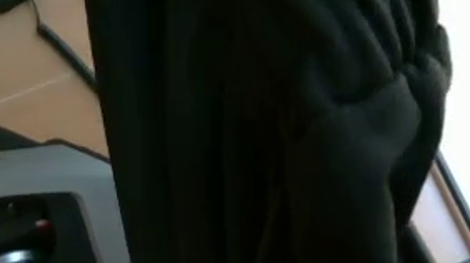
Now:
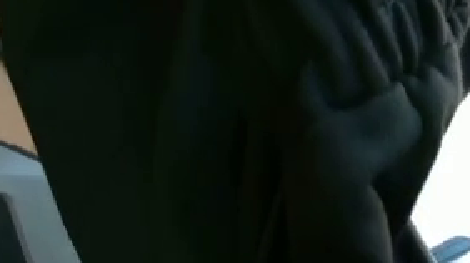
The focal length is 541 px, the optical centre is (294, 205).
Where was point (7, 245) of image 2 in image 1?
[78, 242]
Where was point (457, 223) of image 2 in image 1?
out of view
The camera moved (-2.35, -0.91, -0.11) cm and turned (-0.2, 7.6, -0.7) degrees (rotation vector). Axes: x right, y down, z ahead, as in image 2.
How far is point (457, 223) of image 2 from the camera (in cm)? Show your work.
In image 1: out of view, so can't triangulate
Depth by eye: about 111.6 cm
